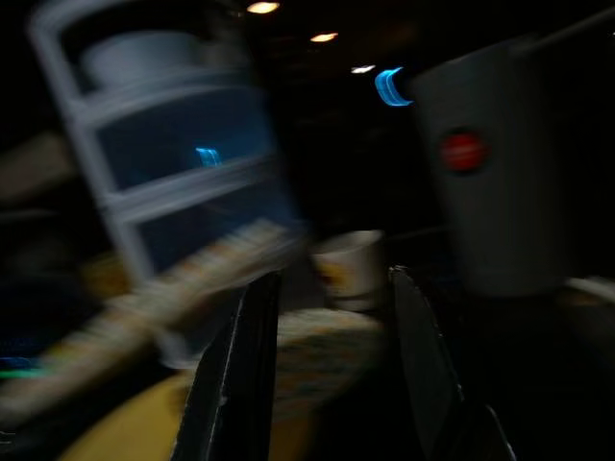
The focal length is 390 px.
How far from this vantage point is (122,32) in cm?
42.0

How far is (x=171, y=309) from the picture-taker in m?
0.413

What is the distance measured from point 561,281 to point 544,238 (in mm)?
49

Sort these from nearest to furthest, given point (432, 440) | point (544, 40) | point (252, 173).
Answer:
point (432, 440), point (544, 40), point (252, 173)

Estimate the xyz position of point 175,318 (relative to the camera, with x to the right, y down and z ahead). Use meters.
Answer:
(-0.141, 0.102, 0.417)

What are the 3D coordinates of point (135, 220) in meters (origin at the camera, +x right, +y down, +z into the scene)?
(-0.187, -0.003, 0.423)

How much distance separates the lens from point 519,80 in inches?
13.55

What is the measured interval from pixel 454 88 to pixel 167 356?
41.8 centimetres

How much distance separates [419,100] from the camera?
1.292ft

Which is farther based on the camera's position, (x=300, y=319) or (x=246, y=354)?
(x=300, y=319)

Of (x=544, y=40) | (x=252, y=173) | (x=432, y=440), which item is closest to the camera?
(x=432, y=440)

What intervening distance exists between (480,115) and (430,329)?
1.085ft

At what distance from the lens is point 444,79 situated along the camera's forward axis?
14.26 inches

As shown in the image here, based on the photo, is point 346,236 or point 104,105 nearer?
point 104,105

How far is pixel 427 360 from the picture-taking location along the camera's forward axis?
0.255 feet

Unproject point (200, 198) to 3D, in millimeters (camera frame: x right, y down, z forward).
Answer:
(-113, -26, 411)

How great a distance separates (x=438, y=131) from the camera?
38.6 cm

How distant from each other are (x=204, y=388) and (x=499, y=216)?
37.3 cm

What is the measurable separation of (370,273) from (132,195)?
28.5 centimetres

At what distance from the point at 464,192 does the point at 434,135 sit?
0.064 metres

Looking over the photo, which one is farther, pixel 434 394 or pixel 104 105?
pixel 104 105

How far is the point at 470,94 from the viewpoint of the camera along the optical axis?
1.164 feet

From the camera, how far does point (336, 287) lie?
48.1 centimetres
